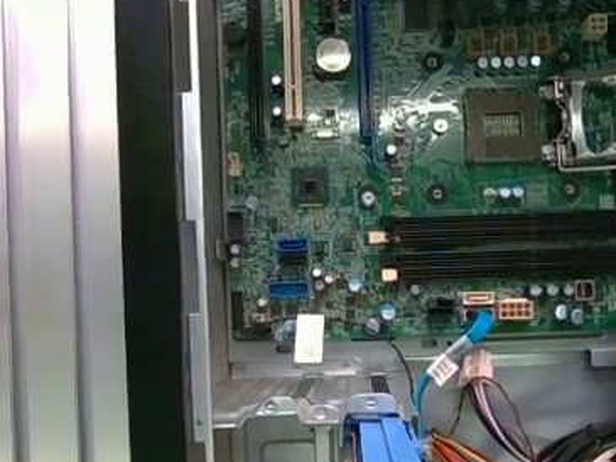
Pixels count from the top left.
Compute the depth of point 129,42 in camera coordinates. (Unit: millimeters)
234 mm
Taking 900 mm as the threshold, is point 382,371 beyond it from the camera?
No
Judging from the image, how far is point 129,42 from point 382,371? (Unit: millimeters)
223 mm
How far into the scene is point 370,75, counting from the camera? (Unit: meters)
0.383 m
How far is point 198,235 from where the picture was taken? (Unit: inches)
9.2 in
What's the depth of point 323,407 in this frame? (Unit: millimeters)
238 mm
